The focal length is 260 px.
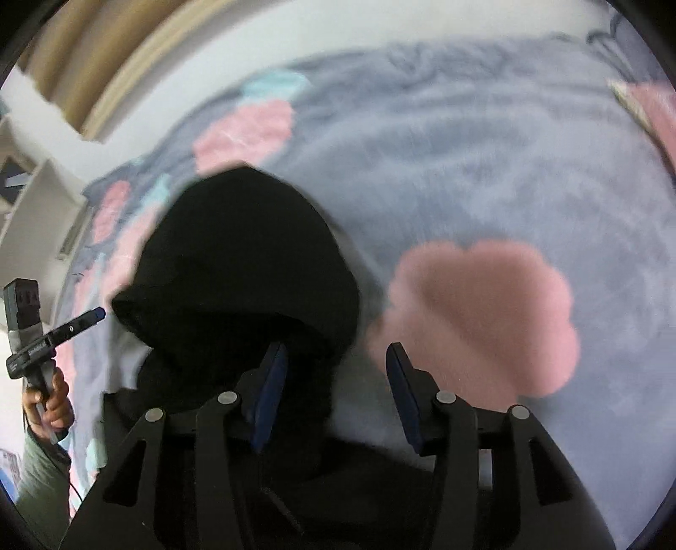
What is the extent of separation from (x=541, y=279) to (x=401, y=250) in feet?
0.38

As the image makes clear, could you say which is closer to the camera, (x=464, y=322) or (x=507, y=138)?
(x=464, y=322)

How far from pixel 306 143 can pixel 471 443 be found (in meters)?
0.34

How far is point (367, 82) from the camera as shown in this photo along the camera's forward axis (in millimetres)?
288

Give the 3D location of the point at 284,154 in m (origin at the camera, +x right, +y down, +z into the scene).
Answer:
(-0.067, -0.167, 0.309)

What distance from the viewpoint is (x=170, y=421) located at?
2.57 inches

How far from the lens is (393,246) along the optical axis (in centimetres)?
20.6

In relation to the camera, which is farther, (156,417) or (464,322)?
(464,322)

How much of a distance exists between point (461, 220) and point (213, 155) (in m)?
0.40

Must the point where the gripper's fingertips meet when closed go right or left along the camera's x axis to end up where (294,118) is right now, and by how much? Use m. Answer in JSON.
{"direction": "left", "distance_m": 0.062}

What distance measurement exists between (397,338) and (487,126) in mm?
238

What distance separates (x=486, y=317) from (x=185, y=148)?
57.7cm

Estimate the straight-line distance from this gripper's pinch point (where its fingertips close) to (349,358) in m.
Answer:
0.06

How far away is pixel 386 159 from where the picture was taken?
238mm

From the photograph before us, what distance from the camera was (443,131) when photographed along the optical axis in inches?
8.79

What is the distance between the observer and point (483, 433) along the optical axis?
0.06 m

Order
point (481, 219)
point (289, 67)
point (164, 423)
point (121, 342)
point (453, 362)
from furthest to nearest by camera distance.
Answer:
1. point (289, 67)
2. point (121, 342)
3. point (481, 219)
4. point (453, 362)
5. point (164, 423)

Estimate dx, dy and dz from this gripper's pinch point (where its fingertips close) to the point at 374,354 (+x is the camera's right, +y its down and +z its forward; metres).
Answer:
(0.026, 0.015, 0.049)

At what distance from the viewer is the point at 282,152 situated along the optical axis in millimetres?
316

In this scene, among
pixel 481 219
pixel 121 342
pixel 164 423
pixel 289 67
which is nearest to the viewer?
pixel 164 423

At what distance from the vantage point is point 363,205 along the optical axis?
22.9 centimetres

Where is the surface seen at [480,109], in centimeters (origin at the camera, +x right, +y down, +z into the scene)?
(16.4, -19.6, 21.4)

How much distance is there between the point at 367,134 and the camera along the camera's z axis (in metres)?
0.26

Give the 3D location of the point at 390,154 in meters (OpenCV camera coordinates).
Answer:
(0.055, -0.128, 0.238)

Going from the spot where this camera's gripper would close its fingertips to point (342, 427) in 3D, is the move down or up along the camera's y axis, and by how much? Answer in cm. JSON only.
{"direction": "down", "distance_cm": 6.5}

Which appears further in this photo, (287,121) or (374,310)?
(287,121)

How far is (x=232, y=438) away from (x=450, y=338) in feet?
0.49
